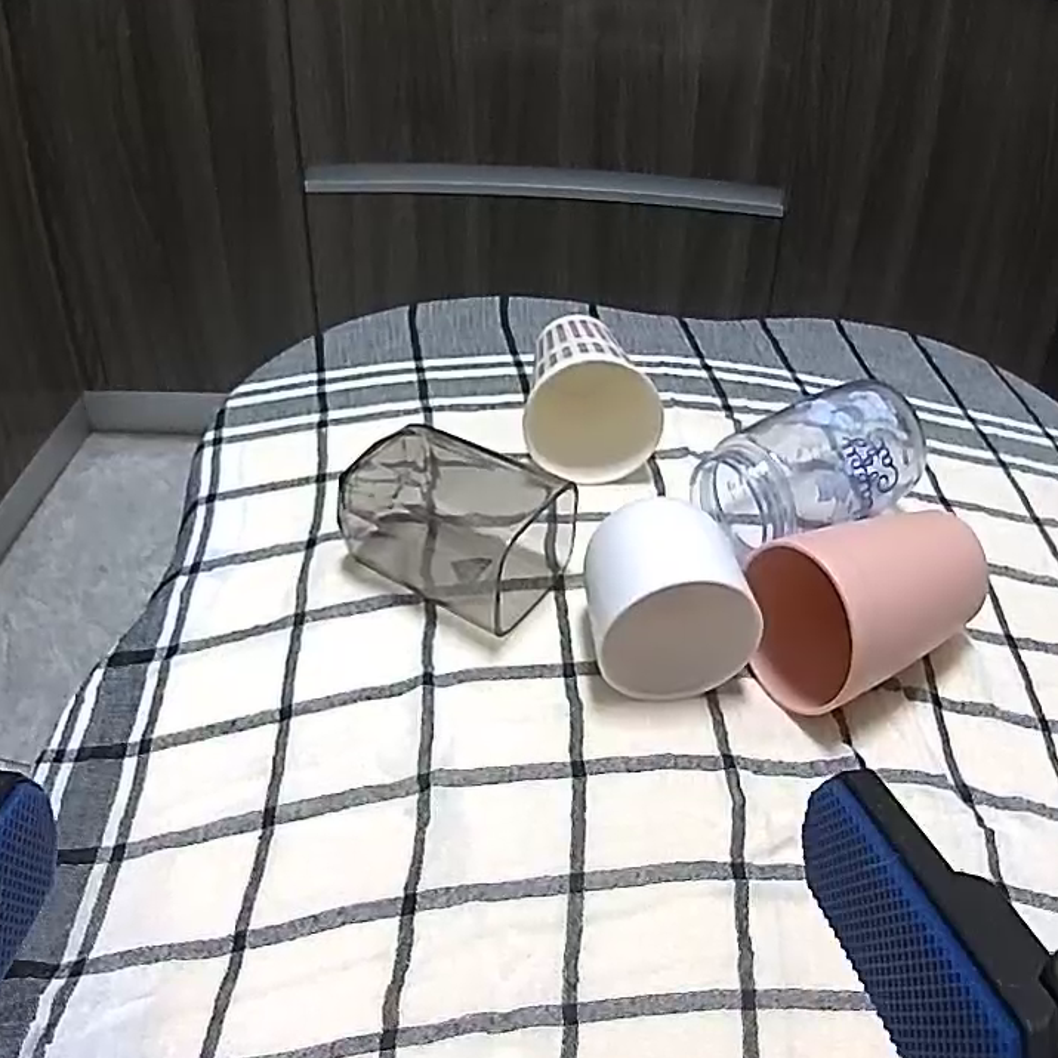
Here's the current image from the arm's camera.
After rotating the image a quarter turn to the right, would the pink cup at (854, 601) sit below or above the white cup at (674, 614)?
below
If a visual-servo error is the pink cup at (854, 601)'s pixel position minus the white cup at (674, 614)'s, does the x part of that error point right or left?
right
